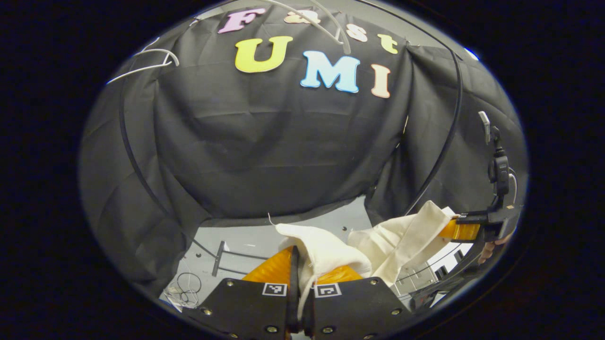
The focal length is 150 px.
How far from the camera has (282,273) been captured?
86 millimetres
